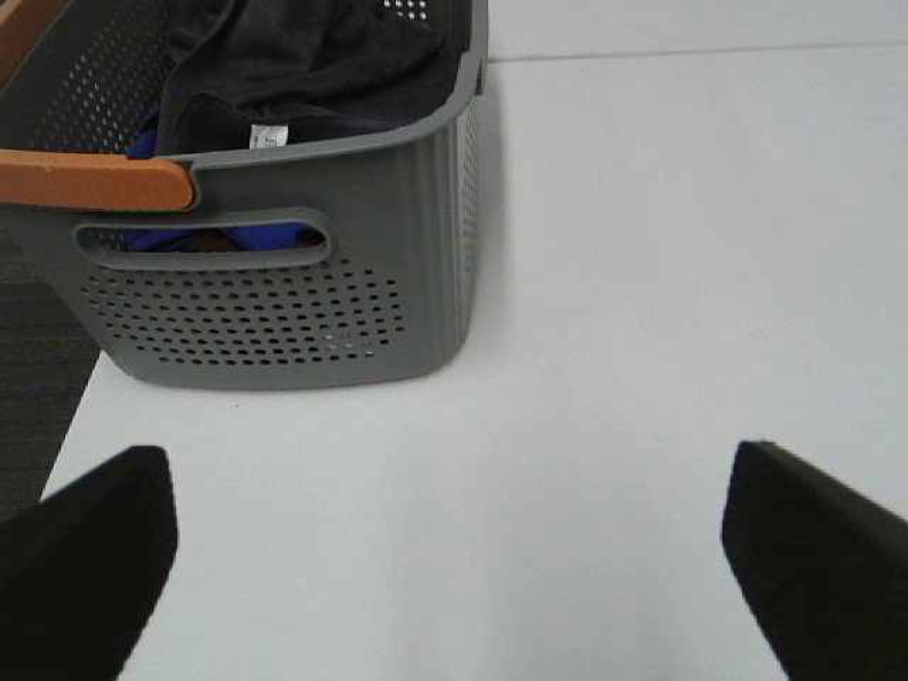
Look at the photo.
- whats the distance to the orange handle at <92, 183> from the gripper fingers
1) 24.5 centimeters 2) 38.8 centimeters
- 1
- What left-right shift would put the TCP in line with the grey perforated basket at <285, 304>?
1) 8.4 centimeters to the left 2) 8.4 centimeters to the right
- 1
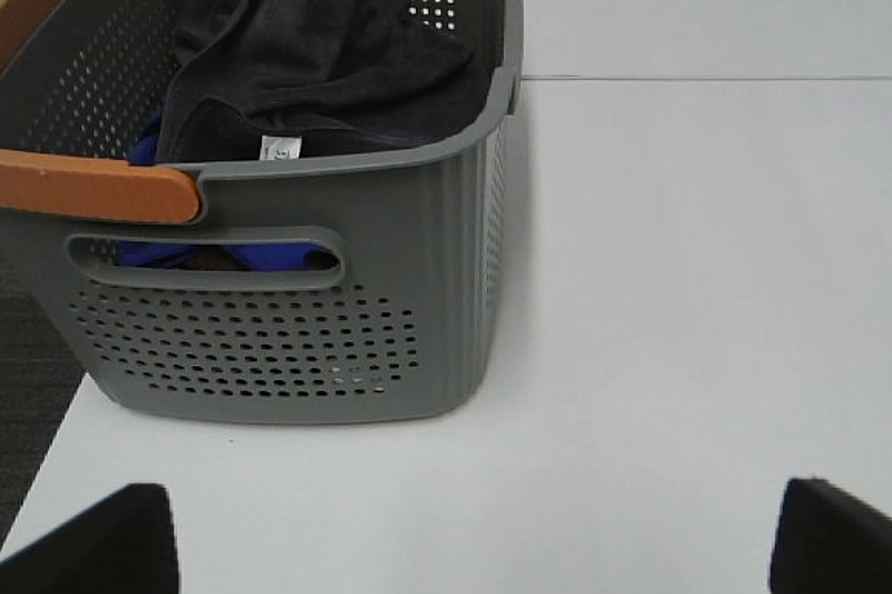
- whats the distance to the orange-brown handle at <87, 186> from the gripper fingers
1) 11.9 centimeters 2) 35.7 centimeters 3) 17.1 centimeters 4) 24.8 centimeters
- 4
- What left-right shift would put the TCP in line with the grey perforated basket at <279, 333>?
1) 9.3 centimeters to the left 2) 9.3 centimeters to the right
- 1
